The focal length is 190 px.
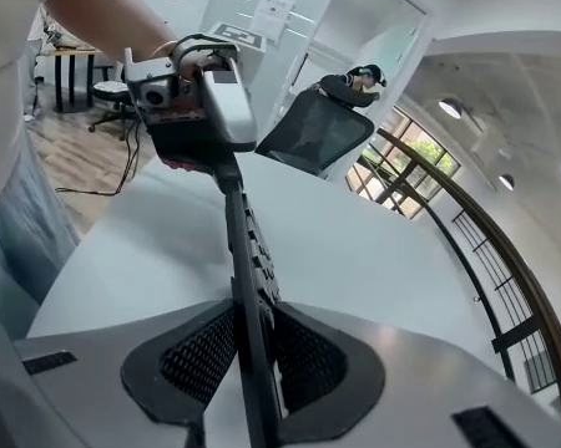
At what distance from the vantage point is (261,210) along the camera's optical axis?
1.003 feet

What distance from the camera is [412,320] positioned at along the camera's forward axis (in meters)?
0.299

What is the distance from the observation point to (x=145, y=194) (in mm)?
214

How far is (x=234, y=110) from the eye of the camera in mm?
106

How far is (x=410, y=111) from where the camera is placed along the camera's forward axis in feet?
10.842

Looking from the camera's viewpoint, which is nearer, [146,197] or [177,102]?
[177,102]

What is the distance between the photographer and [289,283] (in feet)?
0.777

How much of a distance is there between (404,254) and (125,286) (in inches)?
21.79

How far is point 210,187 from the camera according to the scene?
28.7 centimetres

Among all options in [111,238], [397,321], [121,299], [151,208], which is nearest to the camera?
[121,299]

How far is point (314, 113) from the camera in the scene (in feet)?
2.897

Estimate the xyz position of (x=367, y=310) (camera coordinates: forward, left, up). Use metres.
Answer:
(0.266, -0.131, -0.130)

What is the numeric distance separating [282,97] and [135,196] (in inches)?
73.63

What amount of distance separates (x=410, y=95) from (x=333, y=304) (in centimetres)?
470.2

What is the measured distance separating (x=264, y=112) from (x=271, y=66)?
455 mm

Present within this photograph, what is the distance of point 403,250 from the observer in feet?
1.485

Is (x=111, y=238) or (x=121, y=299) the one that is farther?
(x=111, y=238)

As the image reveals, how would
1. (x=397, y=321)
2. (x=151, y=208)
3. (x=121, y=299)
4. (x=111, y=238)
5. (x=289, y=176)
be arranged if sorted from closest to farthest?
(x=121, y=299) < (x=111, y=238) < (x=151, y=208) < (x=397, y=321) < (x=289, y=176)

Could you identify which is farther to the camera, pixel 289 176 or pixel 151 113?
pixel 289 176

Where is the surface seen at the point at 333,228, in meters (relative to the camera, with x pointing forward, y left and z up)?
(0.368, -0.104, -0.009)

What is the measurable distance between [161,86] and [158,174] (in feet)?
0.552

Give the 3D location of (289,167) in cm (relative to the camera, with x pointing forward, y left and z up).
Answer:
(46.5, -2.5, 14.3)

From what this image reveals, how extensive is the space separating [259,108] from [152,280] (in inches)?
76.80
